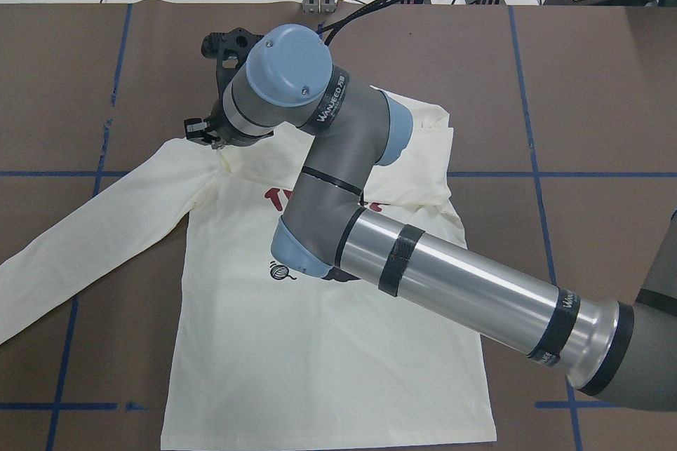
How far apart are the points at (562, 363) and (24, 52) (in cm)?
110.1
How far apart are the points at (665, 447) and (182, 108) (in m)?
0.993
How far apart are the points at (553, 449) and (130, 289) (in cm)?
71.4
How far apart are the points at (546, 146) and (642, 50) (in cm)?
33.2
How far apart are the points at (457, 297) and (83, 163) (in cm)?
73.9
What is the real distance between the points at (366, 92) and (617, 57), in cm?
75.1
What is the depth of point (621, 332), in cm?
44.2
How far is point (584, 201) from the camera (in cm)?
88.9
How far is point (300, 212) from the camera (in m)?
0.538
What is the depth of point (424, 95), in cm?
96.7
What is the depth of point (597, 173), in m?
0.905
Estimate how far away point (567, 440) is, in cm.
74.1
